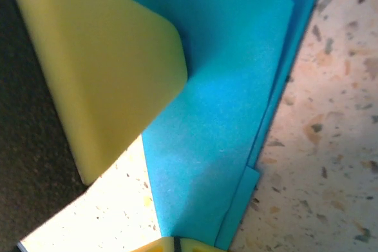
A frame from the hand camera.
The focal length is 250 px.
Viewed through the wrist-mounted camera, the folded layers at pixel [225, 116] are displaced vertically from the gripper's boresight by 5.3 centimeters up.
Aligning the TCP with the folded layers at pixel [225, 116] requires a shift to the right.
